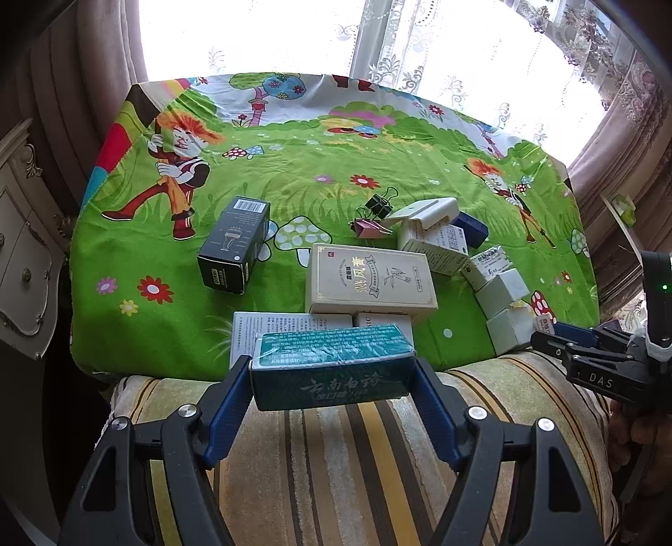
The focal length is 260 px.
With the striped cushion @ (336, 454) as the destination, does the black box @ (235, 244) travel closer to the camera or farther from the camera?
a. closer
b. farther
a.
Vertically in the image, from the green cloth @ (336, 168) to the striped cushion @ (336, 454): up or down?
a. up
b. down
b.
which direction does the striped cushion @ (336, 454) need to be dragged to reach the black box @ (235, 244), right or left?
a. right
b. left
b.
